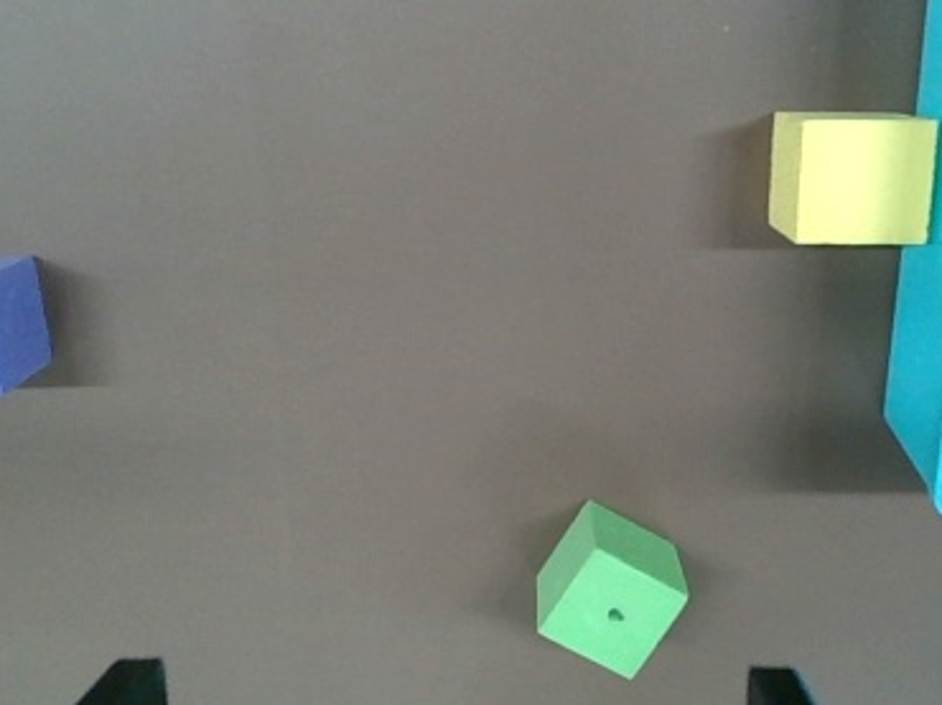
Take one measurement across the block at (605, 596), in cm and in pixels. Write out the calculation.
Physical size ≈ 8.1 cm
Opposite edges: (570, 650), (649, 532)
Apparent size = √((649 - 570)² + (650 - 532)²) = 142 px
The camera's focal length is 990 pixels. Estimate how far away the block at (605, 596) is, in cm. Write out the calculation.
Distance from the camera = focal length · physical size / apparent size = 990 · 8.1 / 142 = 56.5 cm
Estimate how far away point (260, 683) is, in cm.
61.2
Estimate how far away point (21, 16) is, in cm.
50.4
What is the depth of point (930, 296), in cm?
48.0
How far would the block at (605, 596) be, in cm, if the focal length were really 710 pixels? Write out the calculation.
Distance from the camera = focal length · physical size / apparent size = 710 · 8.1 / 142 = 40.5 cm
